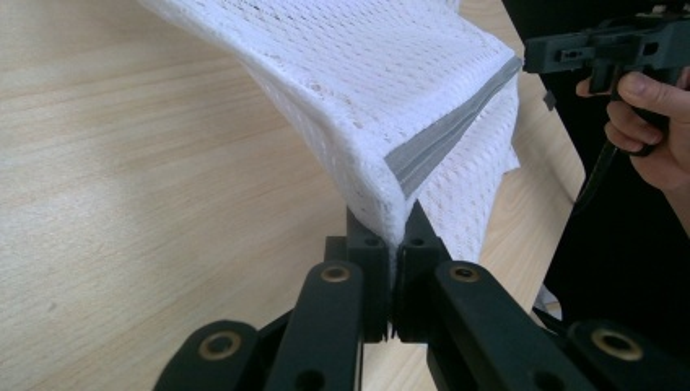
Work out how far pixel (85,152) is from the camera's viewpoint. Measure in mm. roughly 108 millimetres
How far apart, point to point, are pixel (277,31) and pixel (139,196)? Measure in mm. roughly 101 millimetres
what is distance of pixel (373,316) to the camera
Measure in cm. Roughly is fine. roughly 8 centimetres
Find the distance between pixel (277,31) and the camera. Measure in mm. roughly 167 millimetres
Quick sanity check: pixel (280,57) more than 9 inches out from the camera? no
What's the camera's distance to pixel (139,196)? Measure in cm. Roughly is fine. roughly 11 centimetres
